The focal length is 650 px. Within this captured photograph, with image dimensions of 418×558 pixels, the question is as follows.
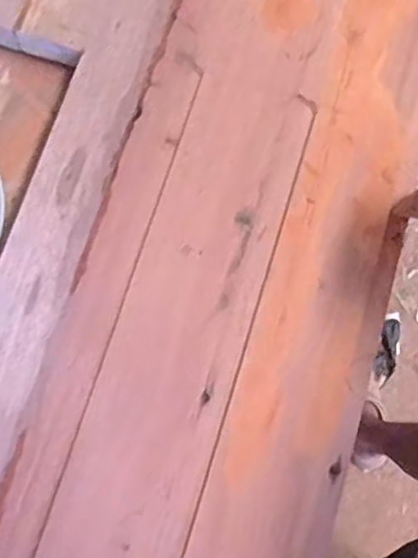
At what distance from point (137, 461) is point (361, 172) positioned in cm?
26.1

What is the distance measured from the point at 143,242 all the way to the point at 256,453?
0.547 feet

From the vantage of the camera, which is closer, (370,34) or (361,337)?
(361,337)

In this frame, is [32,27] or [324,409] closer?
[324,409]

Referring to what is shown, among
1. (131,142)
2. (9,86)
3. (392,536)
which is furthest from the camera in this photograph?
(392,536)

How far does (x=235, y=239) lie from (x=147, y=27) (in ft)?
0.60

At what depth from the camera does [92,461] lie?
16.93 inches

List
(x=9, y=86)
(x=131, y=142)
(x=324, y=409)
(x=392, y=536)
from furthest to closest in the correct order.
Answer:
(x=392, y=536), (x=9, y=86), (x=131, y=142), (x=324, y=409)

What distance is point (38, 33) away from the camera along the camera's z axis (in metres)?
0.52

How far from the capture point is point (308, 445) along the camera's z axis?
1.424ft

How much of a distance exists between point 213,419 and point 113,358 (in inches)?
3.14

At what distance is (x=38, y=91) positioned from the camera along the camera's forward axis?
21.28 inches

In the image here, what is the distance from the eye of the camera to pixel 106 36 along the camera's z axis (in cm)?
51.5

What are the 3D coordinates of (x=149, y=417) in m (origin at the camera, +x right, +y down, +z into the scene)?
(-0.040, 0.094, 0.438)

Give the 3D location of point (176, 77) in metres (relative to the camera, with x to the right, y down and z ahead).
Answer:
(-0.023, -0.150, 0.505)

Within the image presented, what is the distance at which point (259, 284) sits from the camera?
45.9 cm

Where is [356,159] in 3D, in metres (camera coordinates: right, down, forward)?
(0.111, -0.088, 0.485)

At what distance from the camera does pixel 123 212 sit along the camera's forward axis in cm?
47.4

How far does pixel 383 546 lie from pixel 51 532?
1.07m

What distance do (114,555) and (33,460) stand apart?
3.20 inches

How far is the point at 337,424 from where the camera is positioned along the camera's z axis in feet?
1.44

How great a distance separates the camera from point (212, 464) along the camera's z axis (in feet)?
1.41

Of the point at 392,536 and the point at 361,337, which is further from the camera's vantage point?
the point at 392,536
